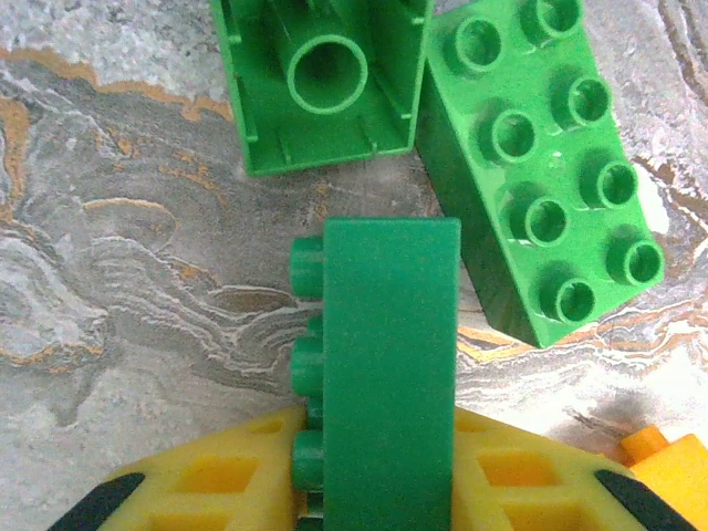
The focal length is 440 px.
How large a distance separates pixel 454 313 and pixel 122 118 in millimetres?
70

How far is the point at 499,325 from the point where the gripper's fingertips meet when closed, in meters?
0.037

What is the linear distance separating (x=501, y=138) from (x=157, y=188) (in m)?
0.065

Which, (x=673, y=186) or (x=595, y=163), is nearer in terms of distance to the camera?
(x=595, y=163)

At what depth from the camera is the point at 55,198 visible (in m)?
0.079

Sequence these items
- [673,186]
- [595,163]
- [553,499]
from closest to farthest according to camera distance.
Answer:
[553,499] < [595,163] < [673,186]

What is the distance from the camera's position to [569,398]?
10.8cm

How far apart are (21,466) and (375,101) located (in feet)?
0.315

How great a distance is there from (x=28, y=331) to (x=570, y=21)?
11.3 centimetres

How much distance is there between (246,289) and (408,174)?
4.2 cm

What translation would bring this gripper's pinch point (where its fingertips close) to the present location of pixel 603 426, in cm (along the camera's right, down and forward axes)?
(6.2, 0.7, 1.8)

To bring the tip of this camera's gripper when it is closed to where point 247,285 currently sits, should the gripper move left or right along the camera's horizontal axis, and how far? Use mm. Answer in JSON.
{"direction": "left", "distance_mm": 24}

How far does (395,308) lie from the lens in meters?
0.063

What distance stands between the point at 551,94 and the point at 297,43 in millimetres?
46

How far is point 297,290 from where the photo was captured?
0.072m

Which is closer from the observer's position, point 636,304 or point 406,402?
point 406,402

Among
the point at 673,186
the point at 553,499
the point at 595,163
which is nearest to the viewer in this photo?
the point at 553,499

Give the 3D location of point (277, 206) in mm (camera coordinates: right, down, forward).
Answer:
(-17, -12, 88)

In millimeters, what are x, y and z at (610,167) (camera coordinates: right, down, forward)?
(45, -18, 78)

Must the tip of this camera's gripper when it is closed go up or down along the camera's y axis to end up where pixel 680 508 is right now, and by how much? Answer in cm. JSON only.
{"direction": "down", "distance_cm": 2.1}

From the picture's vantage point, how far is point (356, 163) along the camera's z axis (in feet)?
0.298

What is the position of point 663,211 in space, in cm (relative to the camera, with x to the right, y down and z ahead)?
(7.7, -1.4, 10.9)

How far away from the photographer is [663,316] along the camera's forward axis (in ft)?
0.369

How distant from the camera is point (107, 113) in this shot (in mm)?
80

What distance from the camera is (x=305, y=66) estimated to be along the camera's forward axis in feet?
0.238

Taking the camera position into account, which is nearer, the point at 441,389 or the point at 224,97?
the point at 441,389

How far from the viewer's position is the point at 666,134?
10.7cm
